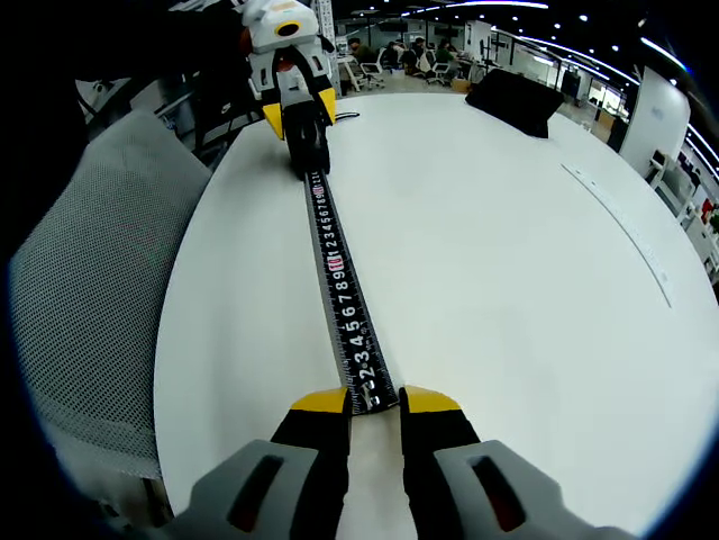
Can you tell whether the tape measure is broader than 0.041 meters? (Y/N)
N
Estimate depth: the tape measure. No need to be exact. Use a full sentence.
The depth of the tape measure is 0.13 meters.
